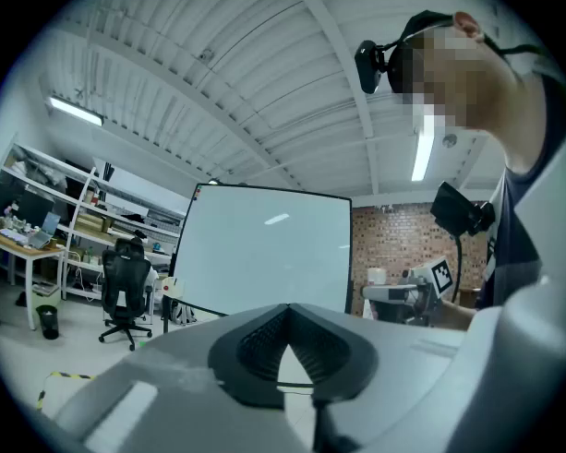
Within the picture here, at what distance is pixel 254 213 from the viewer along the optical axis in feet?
2.939

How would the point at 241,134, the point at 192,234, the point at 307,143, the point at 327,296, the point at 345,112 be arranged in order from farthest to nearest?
the point at 307,143
the point at 241,134
the point at 345,112
the point at 192,234
the point at 327,296

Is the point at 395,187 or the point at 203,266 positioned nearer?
the point at 203,266

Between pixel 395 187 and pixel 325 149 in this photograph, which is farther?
pixel 395 187

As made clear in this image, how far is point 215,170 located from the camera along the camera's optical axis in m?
2.581

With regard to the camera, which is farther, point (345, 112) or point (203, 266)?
point (345, 112)

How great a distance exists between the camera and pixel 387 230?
79.36 inches

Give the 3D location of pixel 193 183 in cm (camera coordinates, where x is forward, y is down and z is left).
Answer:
(289.5, -104.2, 210.0)

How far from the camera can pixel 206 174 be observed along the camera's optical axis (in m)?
2.710

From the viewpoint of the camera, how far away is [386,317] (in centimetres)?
21.2

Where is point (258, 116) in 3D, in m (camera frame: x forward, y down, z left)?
(1.466, -1.359, 0.302)

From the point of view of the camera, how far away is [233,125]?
4.969 feet

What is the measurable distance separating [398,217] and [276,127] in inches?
91.63

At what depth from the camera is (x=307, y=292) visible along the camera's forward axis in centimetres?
74.2

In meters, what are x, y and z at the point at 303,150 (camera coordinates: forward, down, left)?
(1.935, -1.130, -0.302)

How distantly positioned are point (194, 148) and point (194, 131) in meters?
0.388

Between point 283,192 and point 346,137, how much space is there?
139.4 cm

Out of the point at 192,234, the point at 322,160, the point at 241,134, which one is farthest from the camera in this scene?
the point at 322,160

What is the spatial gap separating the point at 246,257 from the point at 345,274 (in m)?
0.607

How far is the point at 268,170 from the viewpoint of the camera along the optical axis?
215.2 centimetres

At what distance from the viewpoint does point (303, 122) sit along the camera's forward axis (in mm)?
1481

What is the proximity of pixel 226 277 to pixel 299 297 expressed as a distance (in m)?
0.450

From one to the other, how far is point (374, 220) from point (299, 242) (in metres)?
2.011
